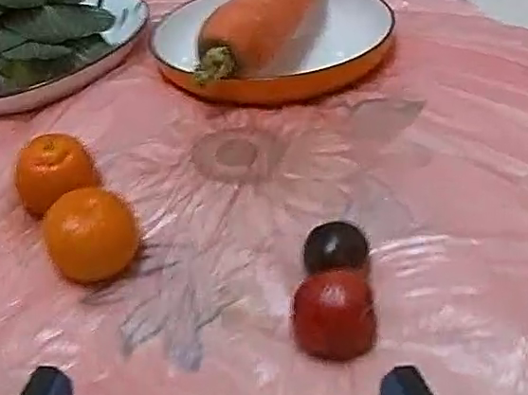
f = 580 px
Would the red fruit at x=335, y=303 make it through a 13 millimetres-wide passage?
nope

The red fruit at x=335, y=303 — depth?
204 millimetres

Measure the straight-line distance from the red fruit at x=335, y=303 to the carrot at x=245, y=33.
199 millimetres

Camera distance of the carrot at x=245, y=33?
339 millimetres

